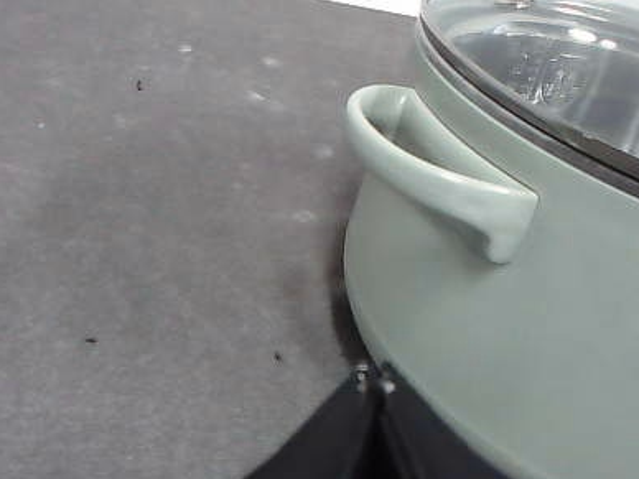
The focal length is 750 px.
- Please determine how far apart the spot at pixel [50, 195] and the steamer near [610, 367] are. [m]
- 0.276 m
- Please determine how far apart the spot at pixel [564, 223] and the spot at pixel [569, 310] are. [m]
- 0.027 m
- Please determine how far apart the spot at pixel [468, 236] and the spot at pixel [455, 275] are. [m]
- 0.017 m
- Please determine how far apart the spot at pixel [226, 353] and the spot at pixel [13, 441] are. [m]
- 0.084 m
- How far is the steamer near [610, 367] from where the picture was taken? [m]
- 0.213 m
